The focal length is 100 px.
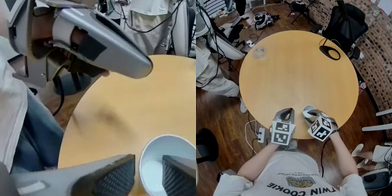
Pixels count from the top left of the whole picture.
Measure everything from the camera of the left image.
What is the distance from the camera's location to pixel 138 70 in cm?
10.4

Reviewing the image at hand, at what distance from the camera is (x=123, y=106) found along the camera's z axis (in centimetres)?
26.0

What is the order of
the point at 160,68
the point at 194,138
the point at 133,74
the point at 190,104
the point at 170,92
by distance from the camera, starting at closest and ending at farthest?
the point at 133,74 → the point at 194,138 → the point at 190,104 → the point at 170,92 → the point at 160,68

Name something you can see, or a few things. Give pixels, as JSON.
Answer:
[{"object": "cup", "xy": [154, 166]}]

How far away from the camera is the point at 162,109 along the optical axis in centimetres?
22.8

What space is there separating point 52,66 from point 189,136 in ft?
0.93

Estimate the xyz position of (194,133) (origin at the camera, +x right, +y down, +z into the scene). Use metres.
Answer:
(0.207, 0.084, 0.160)

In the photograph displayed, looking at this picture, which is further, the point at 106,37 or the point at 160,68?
the point at 160,68

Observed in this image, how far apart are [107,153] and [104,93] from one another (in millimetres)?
163

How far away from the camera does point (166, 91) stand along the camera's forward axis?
27.4 centimetres

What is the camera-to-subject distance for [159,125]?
20.0 centimetres

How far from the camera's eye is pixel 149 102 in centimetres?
25.5

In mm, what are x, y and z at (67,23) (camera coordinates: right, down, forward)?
(-31, -63, 88)

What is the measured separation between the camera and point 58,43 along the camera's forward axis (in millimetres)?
107

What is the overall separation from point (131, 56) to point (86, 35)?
0.04 m

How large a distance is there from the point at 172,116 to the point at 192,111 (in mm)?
71

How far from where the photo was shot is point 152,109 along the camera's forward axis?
235 millimetres

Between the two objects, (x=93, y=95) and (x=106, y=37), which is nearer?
(x=106, y=37)
